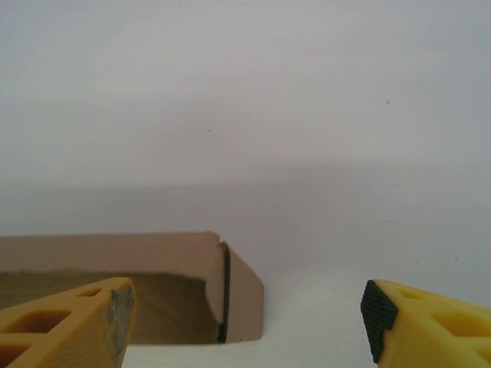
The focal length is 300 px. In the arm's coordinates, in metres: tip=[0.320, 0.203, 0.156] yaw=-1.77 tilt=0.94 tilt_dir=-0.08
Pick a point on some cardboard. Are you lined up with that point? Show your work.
Cardboard: pixel (200, 294)
Spot straight below the gripper: (281, 319)
Gap right in the image ≈ -0.019 m
Gap up in the image ≈ 0.001 m
Image right, in the arm's axes = (cos(yaw), sin(yaw)) = (cos(-1.77), sin(-1.77)) = (-0.198, -0.980)
Image up, in the arm's axes = (-sin(yaw), cos(yaw)) = (0.980, -0.198)
Move = gap right × image right + gap up × image up = -0.019 × (-0.198, -0.980) + 0.001 × (0.980, -0.198) = (0.005, 0.018) m
New position = tip + move = (0.320, 0.203) + (0.005, 0.018) = (0.325, 0.221) m
Length of the move = √(0.005² + 0.018²) = 0.019 m
Lined up (within 0.02 m)? 0.019 < 0.02, so yes
